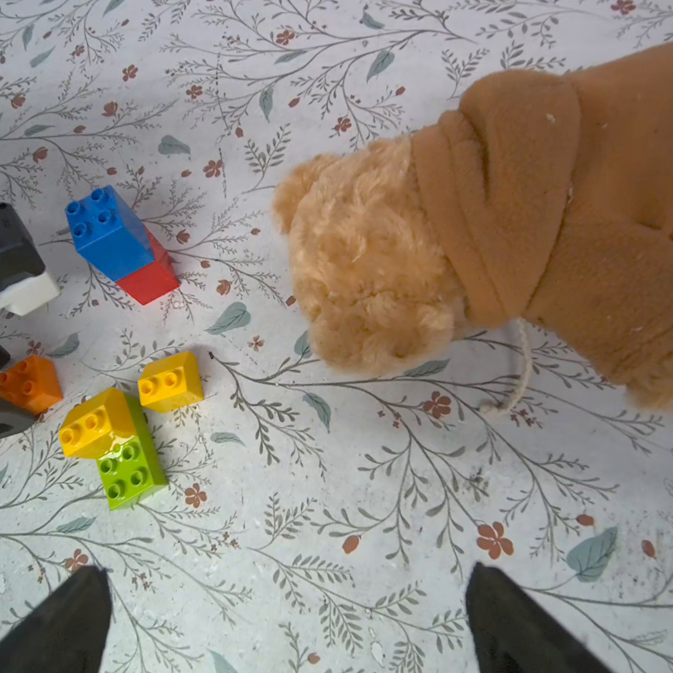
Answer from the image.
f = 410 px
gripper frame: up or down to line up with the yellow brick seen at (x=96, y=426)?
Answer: Go down.
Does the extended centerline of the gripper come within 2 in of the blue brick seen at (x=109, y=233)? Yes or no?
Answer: No.
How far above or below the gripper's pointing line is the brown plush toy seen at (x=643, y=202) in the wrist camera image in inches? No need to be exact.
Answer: Roughly 3 in up.
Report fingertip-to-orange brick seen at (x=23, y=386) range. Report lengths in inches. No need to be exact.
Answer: I estimate 11 in.
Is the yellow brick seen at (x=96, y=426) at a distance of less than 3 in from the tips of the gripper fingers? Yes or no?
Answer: No.
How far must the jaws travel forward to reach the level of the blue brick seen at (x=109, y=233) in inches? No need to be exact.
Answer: 7 in ahead.
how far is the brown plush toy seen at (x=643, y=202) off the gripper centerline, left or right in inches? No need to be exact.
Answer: 5 in right, more or less.
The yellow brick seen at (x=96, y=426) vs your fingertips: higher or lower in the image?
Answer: In the image, the yellow brick seen at (x=96, y=426) appears higher than the fingertips.
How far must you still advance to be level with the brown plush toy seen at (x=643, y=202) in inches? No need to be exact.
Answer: I'd say 4 in.
